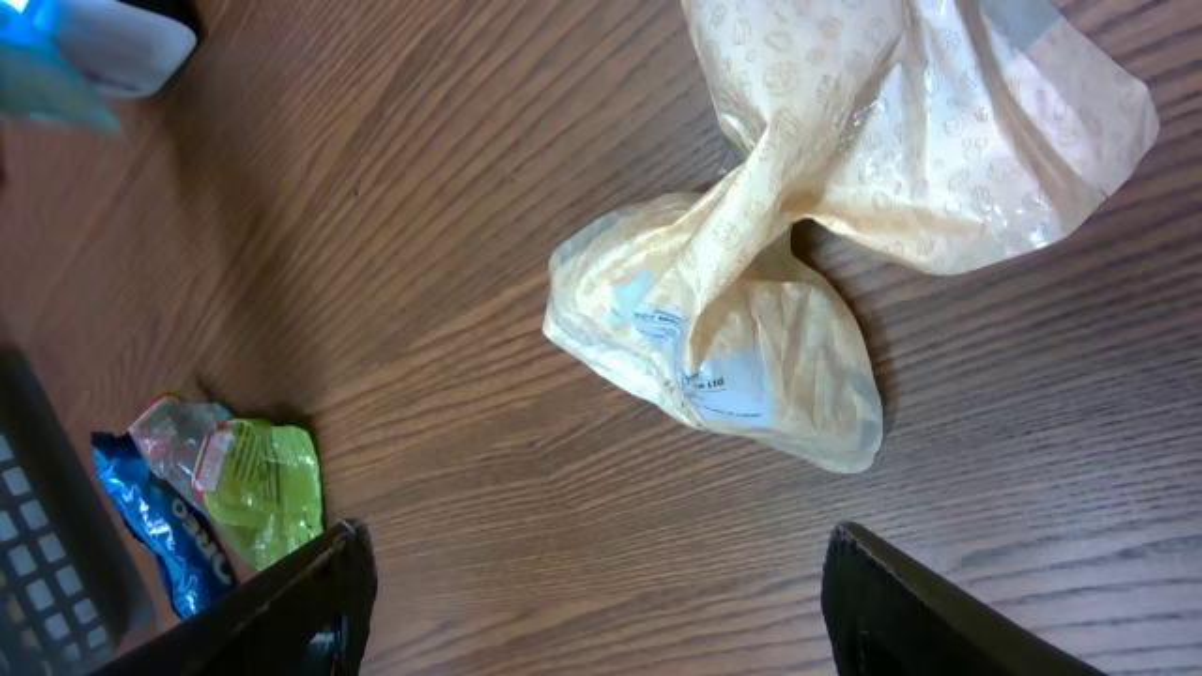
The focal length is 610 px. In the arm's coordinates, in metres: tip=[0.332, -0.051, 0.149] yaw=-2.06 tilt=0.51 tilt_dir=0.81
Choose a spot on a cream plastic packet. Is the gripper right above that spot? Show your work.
Cream plastic packet: at (941, 128)
Where the gripper would land: (763, 360)
Offset right in the image ≈ 0.038 m
Offset up in the image ≈ 0.067 m
Image right, in the arm's axes = (cos(yaw), sin(yaw)) = (cos(-2.06), sin(-2.06)) = (-0.470, -0.883)
Image up, in the arm's axes = (-sin(yaw), cos(yaw)) = (0.883, -0.470)
Move = offset right × image right + offset up × image up = 0.038 × (-0.470, -0.883) + 0.067 × (0.883, -0.470) = (0.041, -0.065) m
Goal = tip + move = (0.332, -0.051) + (0.041, -0.065) = (0.373, -0.116) m
Length of the move = √(0.041² + (-0.065)²) = 0.077 m
Lined up (within 0.02 m)? 0.077 ≥ 0.02, so no
